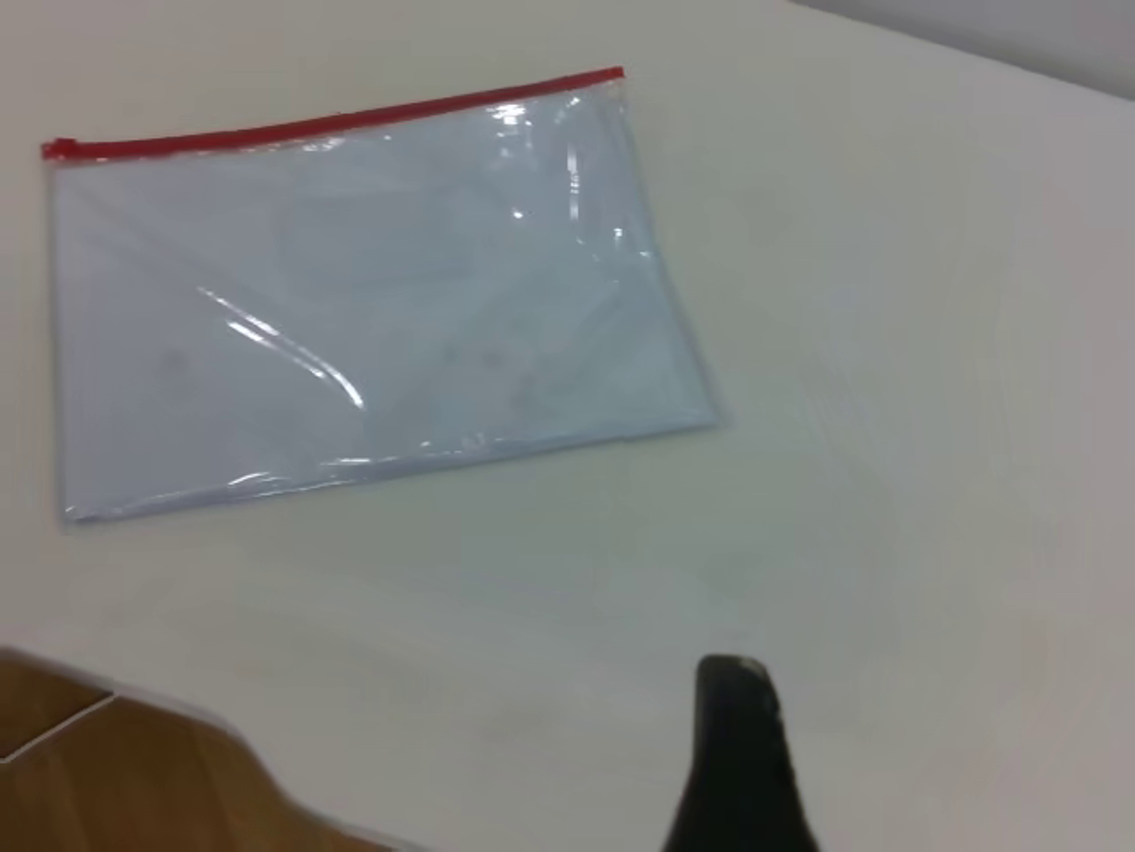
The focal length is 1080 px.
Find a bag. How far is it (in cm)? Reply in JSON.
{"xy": [357, 320], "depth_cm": 55.5}
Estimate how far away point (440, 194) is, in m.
0.602
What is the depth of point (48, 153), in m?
0.591
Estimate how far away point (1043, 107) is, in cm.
69.2
